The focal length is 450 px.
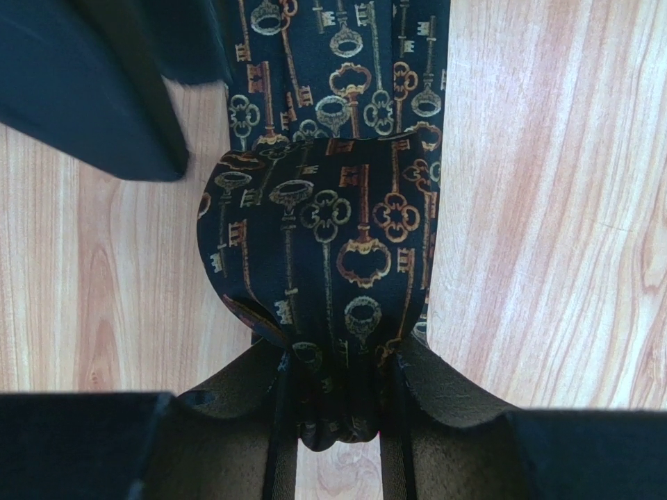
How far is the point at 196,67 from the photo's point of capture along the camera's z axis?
0.308ft

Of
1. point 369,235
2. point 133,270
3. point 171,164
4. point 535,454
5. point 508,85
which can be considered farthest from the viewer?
point 133,270

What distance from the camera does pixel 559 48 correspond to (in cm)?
13.6

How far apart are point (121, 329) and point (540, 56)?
170mm

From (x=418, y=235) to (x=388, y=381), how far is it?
0.034 m

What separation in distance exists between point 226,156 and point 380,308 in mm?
69

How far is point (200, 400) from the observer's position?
0.067 m

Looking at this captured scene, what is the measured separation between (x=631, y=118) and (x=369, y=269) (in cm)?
10.4

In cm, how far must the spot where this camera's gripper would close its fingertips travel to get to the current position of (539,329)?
7.0

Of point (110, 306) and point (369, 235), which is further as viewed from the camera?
point (110, 306)

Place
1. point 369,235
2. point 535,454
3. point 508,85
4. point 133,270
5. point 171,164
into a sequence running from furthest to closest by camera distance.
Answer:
point 133,270
point 508,85
point 369,235
point 171,164
point 535,454

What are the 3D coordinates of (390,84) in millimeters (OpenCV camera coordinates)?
(17, -50, 136)

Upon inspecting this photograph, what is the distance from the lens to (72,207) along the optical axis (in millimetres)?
159

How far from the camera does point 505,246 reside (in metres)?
0.150

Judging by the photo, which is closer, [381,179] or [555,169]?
[381,179]

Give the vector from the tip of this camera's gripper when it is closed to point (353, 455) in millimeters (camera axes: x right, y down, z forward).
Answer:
(5, 59, 23)

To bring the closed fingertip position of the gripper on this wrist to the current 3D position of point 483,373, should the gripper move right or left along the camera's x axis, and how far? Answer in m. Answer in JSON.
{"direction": "right", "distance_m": 0.051}

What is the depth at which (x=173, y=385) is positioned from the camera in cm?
17.1

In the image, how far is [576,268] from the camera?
0.150 meters

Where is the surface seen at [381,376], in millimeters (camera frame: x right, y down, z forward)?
(11, 28, 101)

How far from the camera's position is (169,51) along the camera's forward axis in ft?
0.297

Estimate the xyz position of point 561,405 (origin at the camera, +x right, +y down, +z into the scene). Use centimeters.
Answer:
(8.4, 5.7, 16.1)

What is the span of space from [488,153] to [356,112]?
4.5 centimetres

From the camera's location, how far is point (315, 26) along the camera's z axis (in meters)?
0.134

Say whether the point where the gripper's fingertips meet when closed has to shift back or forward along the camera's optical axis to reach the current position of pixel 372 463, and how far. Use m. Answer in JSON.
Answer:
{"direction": "forward", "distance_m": 0.024}

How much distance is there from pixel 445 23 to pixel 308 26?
0.040m

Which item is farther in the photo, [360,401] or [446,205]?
[446,205]
